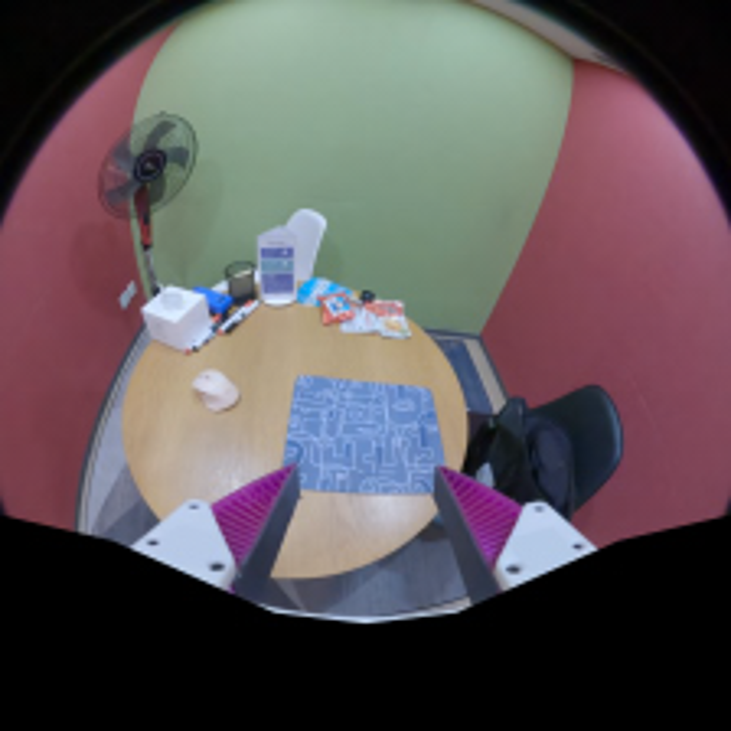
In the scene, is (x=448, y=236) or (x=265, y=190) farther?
(x=448, y=236)

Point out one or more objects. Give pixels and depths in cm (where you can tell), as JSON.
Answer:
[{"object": "round wooden tabletop", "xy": [197, 458], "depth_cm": 42.5}, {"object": "black standing fan", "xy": [148, 164]}, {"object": "blue-grey patterned mouse mat", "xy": [360, 429], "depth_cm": 53.9}, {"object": "white box", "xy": [171, 314], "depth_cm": 52.8}, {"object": "tall clear bottle", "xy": [282, 262]}, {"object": "black chair", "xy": [595, 438], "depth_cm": 61.3}]

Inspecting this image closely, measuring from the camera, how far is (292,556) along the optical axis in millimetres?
352

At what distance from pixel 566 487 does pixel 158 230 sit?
211.3 centimetres

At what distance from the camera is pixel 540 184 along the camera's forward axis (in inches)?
45.90

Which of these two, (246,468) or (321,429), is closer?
(246,468)

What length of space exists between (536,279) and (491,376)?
744 millimetres

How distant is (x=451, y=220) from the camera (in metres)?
1.38

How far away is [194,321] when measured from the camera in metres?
0.58

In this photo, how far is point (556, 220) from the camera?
1171mm

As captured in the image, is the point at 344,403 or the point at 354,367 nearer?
the point at 344,403

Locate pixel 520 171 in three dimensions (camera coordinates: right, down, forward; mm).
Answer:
(855, -1070, 1121)

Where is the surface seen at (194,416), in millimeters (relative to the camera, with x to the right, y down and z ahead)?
(-337, 101, 480)

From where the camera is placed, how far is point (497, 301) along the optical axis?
1.83m

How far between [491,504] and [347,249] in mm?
1547

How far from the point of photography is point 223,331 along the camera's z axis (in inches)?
25.16

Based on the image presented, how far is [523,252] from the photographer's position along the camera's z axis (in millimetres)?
1504

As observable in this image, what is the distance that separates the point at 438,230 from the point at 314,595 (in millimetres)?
1851
